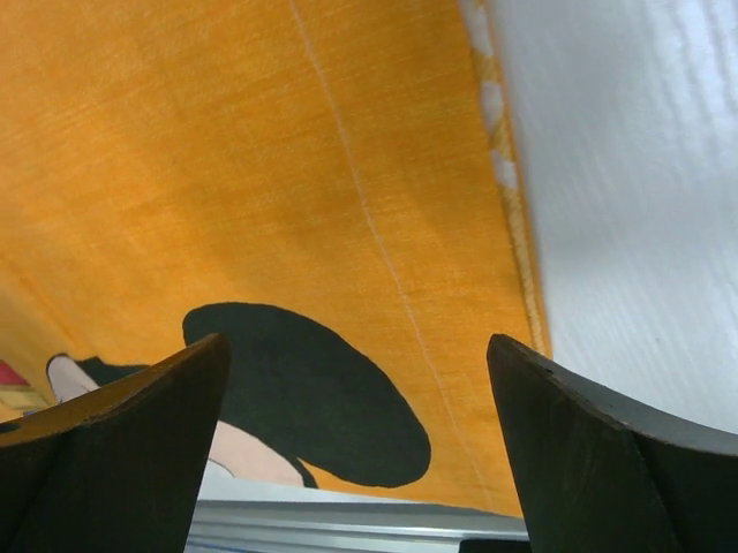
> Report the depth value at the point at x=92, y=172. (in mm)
198 mm.
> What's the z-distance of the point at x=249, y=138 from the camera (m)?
0.162 m.
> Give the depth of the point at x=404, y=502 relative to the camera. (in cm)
30.5 cm.
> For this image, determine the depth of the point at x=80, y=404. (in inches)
3.5 in.
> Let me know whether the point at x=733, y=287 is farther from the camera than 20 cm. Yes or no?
No.
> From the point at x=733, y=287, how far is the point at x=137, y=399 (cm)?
17.1 cm.
